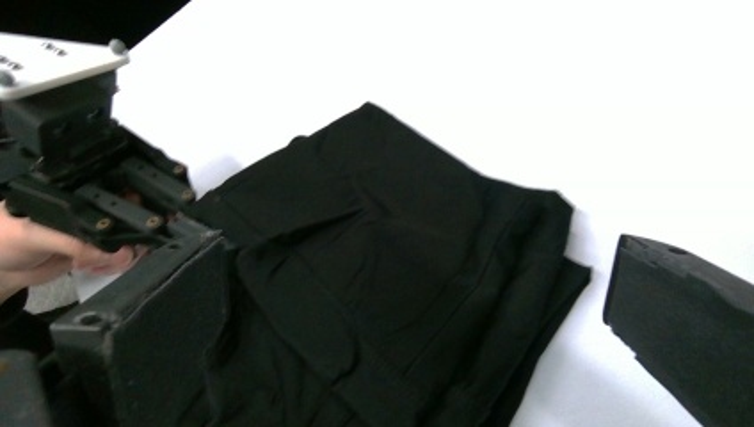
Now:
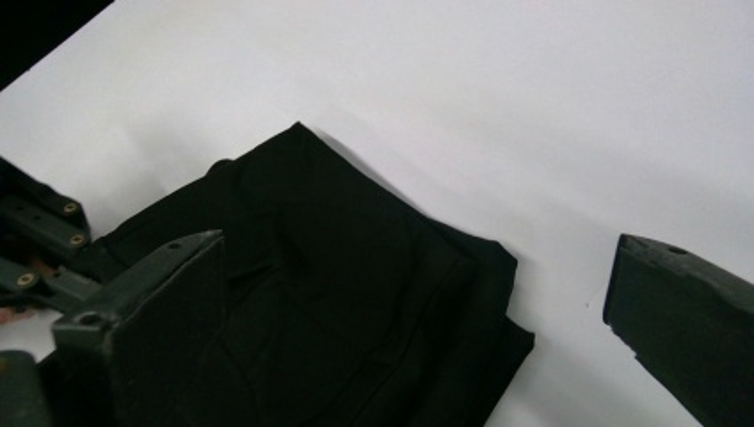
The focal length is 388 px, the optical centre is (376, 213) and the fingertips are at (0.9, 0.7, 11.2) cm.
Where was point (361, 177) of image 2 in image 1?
[428, 145]
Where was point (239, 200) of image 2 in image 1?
[321, 164]
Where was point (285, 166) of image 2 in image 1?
[359, 138]
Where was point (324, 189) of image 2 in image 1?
[395, 156]
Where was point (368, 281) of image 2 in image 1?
[442, 227]
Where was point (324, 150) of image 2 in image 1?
[394, 124]
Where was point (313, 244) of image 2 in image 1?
[389, 200]
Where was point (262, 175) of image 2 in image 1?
[339, 145]
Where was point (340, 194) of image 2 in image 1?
[410, 159]
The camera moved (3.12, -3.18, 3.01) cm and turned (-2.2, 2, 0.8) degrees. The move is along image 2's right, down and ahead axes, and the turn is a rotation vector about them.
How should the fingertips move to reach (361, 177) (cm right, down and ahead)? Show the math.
In image 1: (428, 145)
Lens distortion: small
With the camera's turn undone = (428, 145) rotated by (2.2, -2, -0.8) degrees = (414, 129)
Shift in x = 414 − 361 = 53 px
Pixels from centre = 414 − 376 = 38 px
Depth = (focal length × move right − pixels from centre × move ahead) / shift = (388 × 3.12 − 38 × 3.01) / 53 = (1210.56 − 114.38) / 53 = 1096.18 / 53 = 20.7 cm
Right of the camera = (x − centre x) × depth / focal length = (361 − 376) × 20.7 / 388 = -0.8 cm
Down from the camera = (y − centre y) × depth / focal length = (177 − 213) × 20.7 / 388 = -1.9 cm
Offset = (right, down, depth) − fingertips = (-0.8, -1.9, 20.7) − (0.9, 0.7, 11.2) = (-1.7, -2.6, 9.5) cm
Between the fingers? no
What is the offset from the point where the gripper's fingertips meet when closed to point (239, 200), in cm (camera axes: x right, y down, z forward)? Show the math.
In image 1: (321, 164)
Lens distortion: small
With the camera's turn undone = (321, 164) rotated by (2.2, -2, -0.8) degrees = (306, 149)
Shift in x = 306 − 239 = 67 px
Pixels from centre = 306 − 376 = -70 px
Depth = (focal length × move right − pixels from centre × move ahead) / shift = (388 × 3.12 − (-70) × 3.01) / 67 = (1210.56 − (-210.7)) / 67 = 1421.26 / 67 = 21.2 cm
Right of the camera = (x − centre x) × depth / focal length = (239 − 376) × 21.2 / 388 = -7.5 cm
Down from the camera = (y − centre y) × depth / focal length = (200 − 213) × 21.2 / 388 = -0.7 cm
Offset = (right, down, depth) − fingertips = (-7.5, -0.7, 21.2) − (0.9, 0.7, 11.2) = (-8.4, -1.4, 10.0) cm
Between the fingers? no
